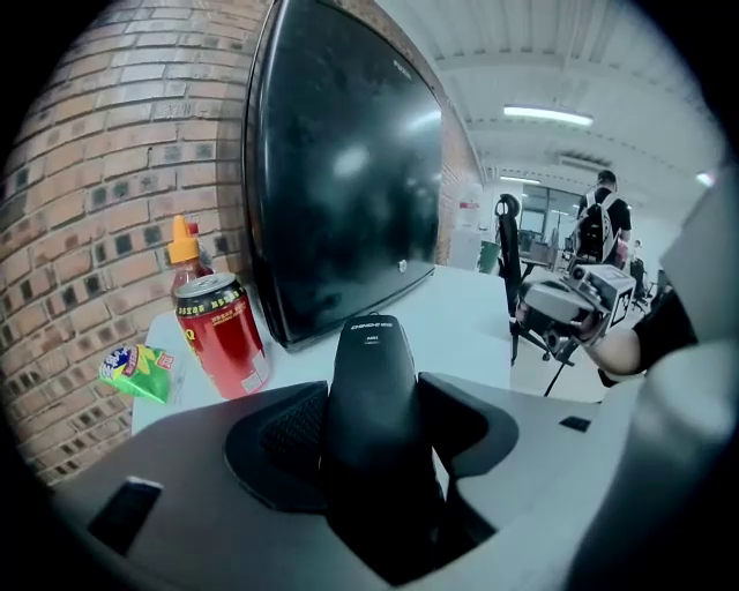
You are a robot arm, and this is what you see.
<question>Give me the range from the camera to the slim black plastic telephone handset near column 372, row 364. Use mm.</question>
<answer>I'd estimate 99 millimeters.</answer>
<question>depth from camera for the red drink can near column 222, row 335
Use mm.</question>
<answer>I'd say 108 millimeters.</answer>
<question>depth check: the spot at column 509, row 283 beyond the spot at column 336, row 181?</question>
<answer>Yes.</answer>
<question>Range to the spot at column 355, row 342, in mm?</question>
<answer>Estimated at 109 millimeters.</answer>
